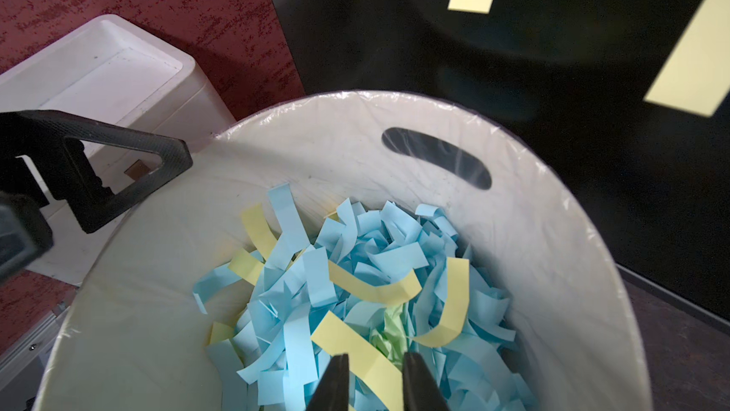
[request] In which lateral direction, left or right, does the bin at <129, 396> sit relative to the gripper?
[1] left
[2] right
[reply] 1
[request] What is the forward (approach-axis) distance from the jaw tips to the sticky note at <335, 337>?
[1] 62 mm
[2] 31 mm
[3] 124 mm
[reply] 1
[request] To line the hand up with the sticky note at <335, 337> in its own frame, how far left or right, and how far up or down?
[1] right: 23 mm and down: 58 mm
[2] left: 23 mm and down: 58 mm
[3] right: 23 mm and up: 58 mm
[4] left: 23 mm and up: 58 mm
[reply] 2
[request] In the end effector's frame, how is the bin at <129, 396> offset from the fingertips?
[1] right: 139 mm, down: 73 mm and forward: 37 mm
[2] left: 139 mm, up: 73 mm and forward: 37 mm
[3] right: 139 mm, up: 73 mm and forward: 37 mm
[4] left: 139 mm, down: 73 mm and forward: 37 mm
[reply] 4
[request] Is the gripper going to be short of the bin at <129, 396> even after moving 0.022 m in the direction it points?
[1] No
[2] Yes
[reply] 2
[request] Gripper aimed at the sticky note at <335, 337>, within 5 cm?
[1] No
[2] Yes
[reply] 1
